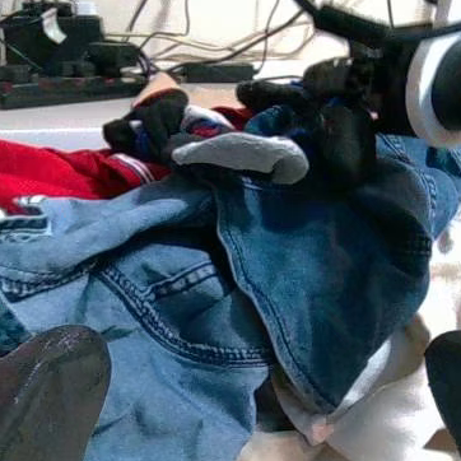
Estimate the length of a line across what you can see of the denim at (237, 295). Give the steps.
True size ≈ 15.9 cm
Opposite edges: (143, 187), (335, 407)
Apparent size = √((335 − 143)² + (407 − 187)²) = 292 px
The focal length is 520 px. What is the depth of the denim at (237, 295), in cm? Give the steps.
Depth = focal length × true size ÷ apparent size = 520 × 15.9 ÷ 292 = 28.3 cm
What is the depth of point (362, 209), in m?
0.29
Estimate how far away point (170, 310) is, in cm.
27.6
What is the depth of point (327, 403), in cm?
26.7
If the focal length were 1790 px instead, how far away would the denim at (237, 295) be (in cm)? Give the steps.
Depth = focal length × true size ÷ apparent size = 1790 × 15.9 ÷ 292 = 97.5 cm
